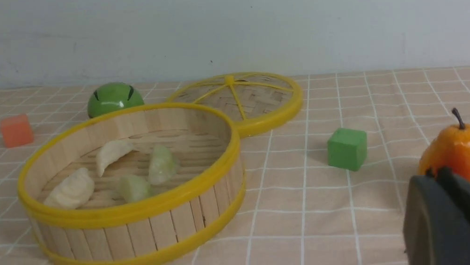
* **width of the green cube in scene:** 4.8 centimeters
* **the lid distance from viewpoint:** 62.6 centimeters
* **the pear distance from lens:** 35.8 centimeters
